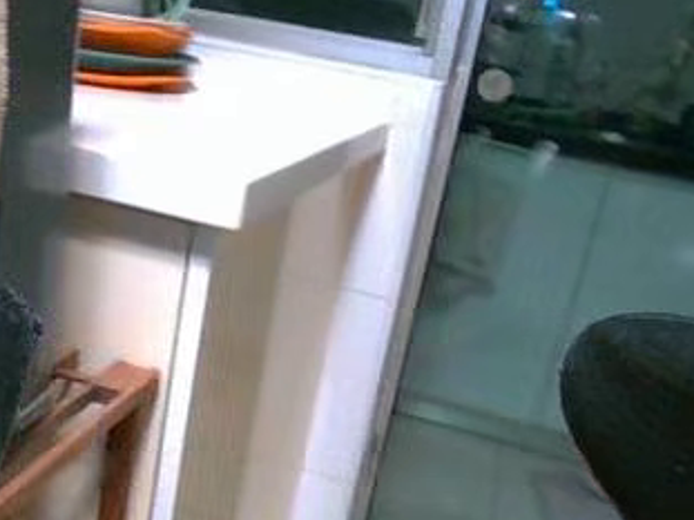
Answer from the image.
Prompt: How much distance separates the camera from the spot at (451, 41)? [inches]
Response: 40.3 inches.

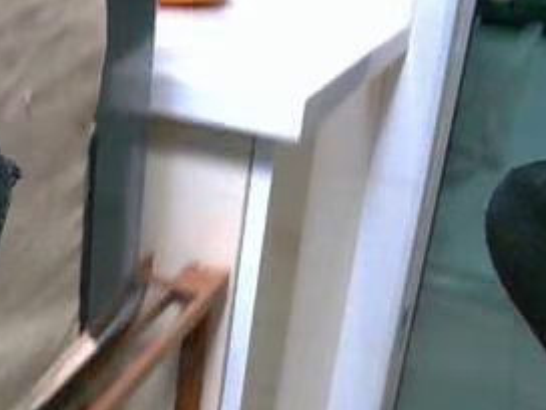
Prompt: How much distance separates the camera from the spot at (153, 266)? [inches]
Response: 26.5 inches.

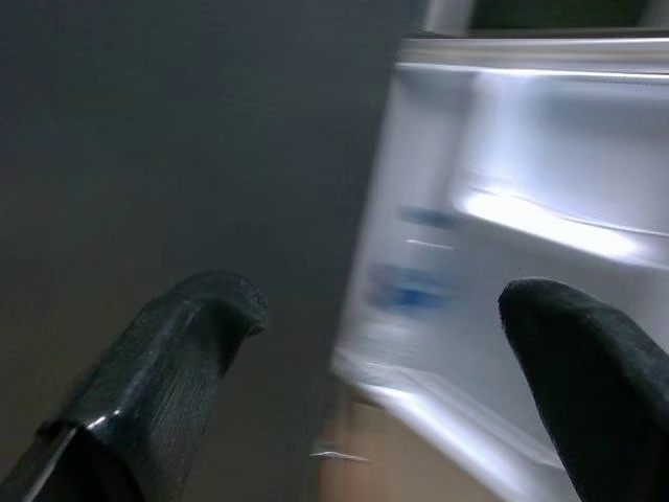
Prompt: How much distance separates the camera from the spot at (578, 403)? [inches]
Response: 2.9 inches.

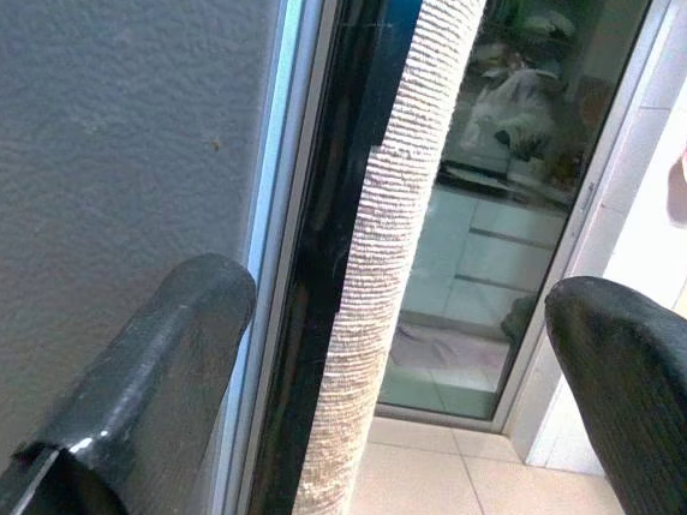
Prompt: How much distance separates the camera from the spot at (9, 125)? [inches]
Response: 3.7 inches.

